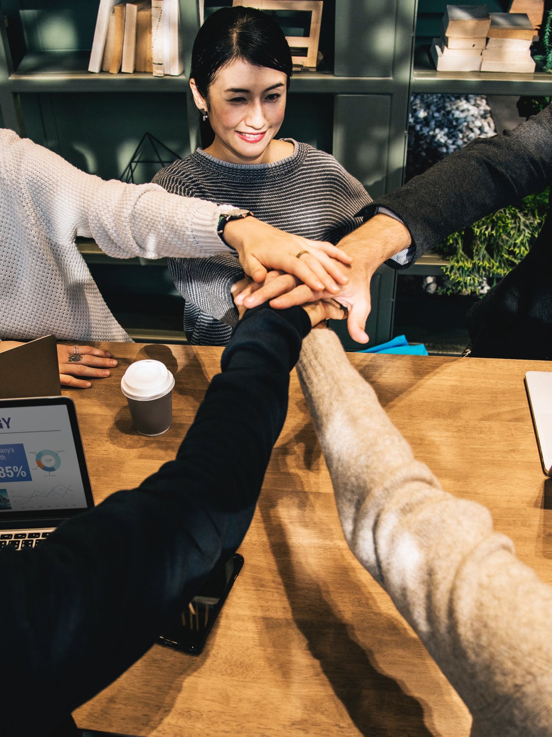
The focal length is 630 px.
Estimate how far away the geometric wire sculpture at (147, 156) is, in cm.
320.1
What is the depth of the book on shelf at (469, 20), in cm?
248.4
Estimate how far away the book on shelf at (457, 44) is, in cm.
252.7
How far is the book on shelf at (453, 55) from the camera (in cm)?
257.2
